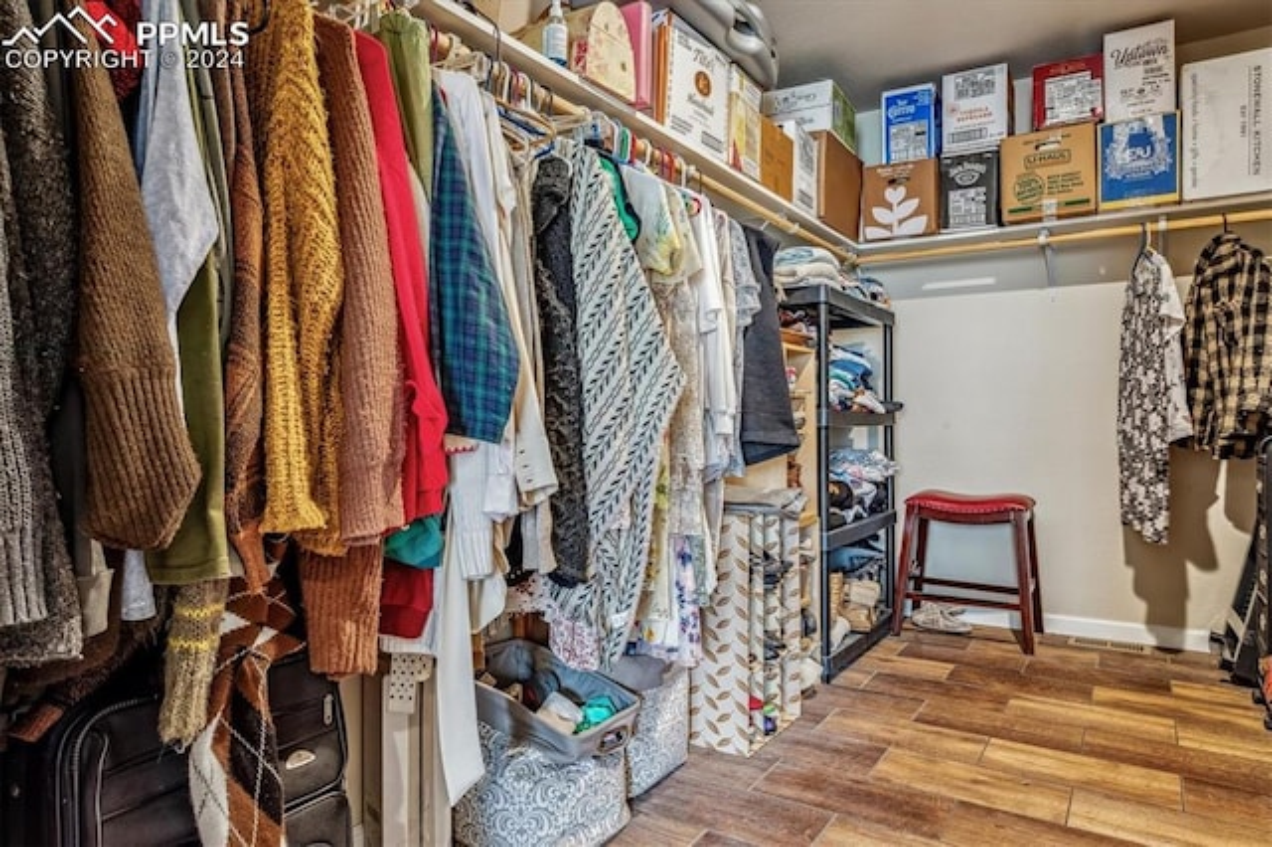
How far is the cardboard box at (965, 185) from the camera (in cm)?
319.1
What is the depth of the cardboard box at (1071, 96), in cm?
299.8
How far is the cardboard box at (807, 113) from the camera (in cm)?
312.3
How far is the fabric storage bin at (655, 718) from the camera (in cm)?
190.1
